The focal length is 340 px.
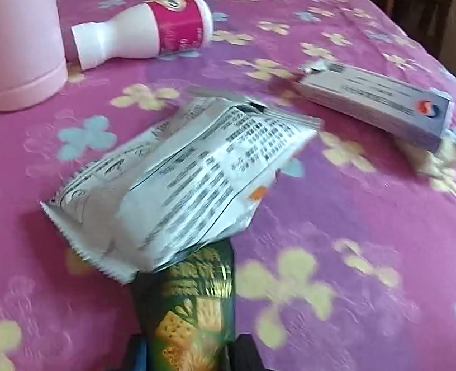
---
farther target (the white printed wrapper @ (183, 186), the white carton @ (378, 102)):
The white carton
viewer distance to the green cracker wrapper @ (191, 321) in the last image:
107 millimeters
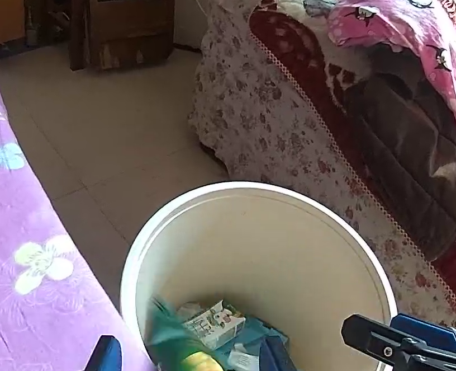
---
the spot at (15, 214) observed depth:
175 millimeters
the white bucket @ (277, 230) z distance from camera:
394 millimeters
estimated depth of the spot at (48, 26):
1324 millimeters
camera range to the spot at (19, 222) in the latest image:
171 millimeters
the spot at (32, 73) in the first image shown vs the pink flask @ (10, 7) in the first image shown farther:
The spot at (32, 73) in the first image shown
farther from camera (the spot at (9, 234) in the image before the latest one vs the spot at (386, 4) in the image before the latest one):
The spot at (386, 4) in the image before the latest one
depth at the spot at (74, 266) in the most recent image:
162 millimeters
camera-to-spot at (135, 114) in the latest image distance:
1061 millimeters
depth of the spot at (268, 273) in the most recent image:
440 millimeters
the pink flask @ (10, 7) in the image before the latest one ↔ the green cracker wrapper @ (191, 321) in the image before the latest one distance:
203 millimeters
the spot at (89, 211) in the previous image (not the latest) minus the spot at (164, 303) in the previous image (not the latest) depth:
26 millimeters
